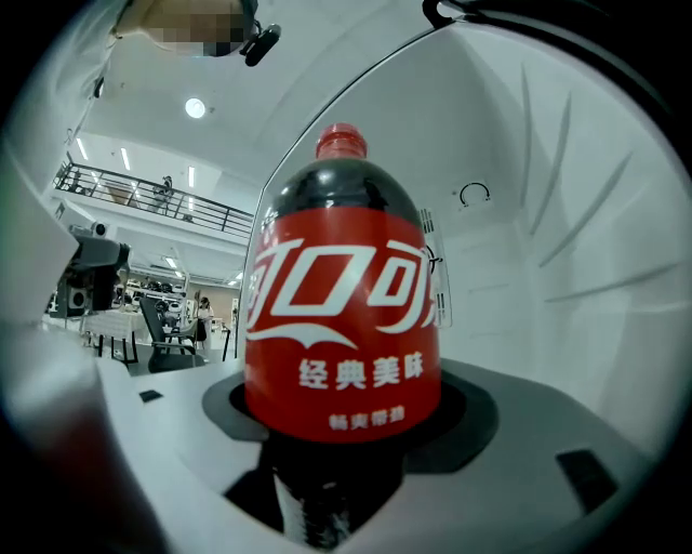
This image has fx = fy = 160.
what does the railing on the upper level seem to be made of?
it looks like it's made of dark metal bars.
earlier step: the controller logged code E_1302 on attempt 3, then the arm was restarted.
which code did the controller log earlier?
E_1302
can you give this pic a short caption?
soda bottle up close in a bright indoor space
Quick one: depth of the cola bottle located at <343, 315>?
5.3 cm
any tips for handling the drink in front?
keep it upright and don't shake it
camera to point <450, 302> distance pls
22.4 cm
